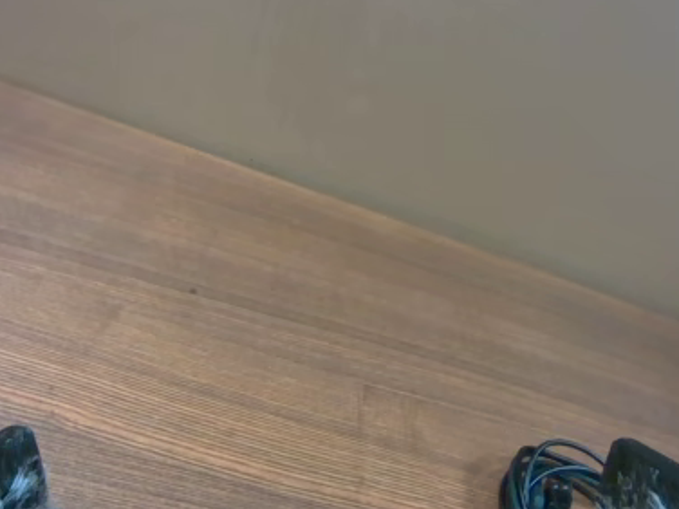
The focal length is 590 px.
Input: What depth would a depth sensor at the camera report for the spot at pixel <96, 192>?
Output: About 0.465 m from the camera.
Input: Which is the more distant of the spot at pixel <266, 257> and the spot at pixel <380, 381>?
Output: The spot at pixel <266, 257> is further away.
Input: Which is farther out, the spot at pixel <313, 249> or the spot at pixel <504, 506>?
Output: The spot at pixel <313, 249> is further away.
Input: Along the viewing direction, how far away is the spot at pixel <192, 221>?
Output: Looks like 0.481 m.
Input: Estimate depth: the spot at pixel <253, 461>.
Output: About 0.304 m from the camera.
